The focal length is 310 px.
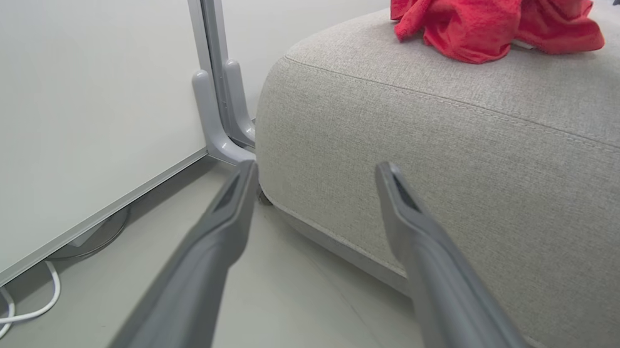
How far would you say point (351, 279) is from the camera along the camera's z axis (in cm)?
50.1

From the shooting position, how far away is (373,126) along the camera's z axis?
0.30m

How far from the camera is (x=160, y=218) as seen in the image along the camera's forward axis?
61.2 cm

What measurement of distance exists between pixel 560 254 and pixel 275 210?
0.47m

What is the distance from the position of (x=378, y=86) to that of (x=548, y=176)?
0.542 feet

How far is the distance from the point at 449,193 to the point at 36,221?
0.54 m

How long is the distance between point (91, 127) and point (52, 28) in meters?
0.14

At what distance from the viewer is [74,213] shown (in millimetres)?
486

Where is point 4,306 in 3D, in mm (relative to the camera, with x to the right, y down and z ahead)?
(-455, 198, 469)

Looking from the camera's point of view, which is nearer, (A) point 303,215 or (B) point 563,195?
(B) point 563,195

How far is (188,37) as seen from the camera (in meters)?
0.53

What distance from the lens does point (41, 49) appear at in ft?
1.22

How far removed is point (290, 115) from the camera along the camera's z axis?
1.199 ft

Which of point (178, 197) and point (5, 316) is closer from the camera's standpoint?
point (5, 316)

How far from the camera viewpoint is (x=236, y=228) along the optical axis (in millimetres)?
86

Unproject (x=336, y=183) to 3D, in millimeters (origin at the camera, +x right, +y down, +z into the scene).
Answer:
(32, 11, 362)

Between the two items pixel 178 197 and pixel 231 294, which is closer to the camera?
pixel 231 294
